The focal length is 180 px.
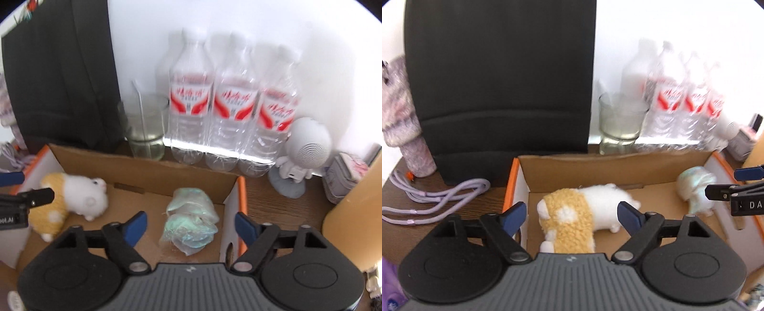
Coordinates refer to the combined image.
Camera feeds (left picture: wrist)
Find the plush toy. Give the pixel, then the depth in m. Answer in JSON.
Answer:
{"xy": [74, 201], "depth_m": 0.210}

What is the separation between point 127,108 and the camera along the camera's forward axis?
281 mm

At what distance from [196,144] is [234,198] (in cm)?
11.6

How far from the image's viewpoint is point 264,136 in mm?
244

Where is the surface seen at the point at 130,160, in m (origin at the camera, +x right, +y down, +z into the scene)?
(-0.083, -0.016, 0.228)

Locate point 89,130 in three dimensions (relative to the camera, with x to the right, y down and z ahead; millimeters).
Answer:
(-160, -64, 239)

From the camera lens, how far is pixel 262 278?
48mm

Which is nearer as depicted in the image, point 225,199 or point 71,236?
point 71,236

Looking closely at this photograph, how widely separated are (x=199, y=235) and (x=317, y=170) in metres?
0.304

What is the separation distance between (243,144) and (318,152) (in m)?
0.121

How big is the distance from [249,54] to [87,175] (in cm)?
31.1

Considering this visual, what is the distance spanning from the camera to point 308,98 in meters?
0.224

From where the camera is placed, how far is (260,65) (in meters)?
0.196

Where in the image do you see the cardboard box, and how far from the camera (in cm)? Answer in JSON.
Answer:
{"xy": [148, 167], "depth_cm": 23.1}

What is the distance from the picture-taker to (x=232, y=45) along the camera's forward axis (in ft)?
0.603

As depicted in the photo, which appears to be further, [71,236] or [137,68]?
[137,68]

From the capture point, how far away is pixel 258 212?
0.261m

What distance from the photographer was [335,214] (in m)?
0.215

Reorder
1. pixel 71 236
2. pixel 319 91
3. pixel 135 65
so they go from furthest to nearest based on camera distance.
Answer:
pixel 135 65
pixel 319 91
pixel 71 236
